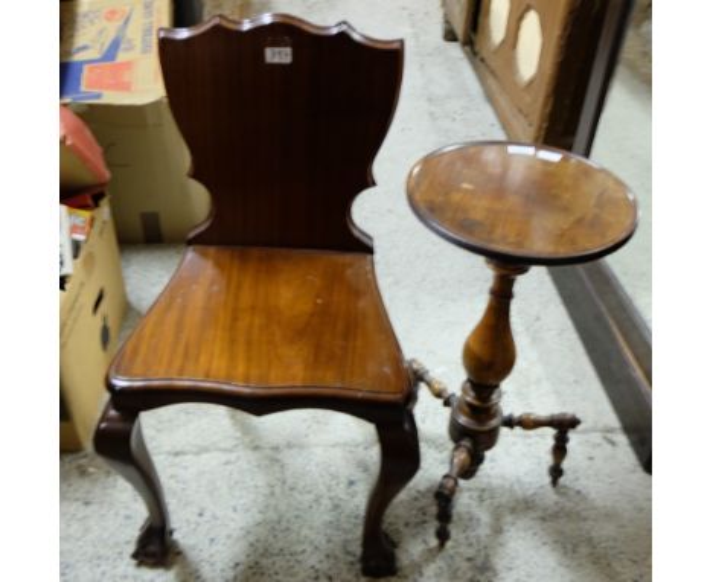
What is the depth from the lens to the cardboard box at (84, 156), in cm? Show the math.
Opposite edges: (65, 105), (65, 197)
Physical size across the line of sight ≈ 21.5 cm
Size in the image = 197 − 105 = 92 px
Focal length ≈ 670 px
Distance from the camera = focal length × physical size ÷ size in the image = 670 × 21.5 ÷ 92 = 156.6 cm
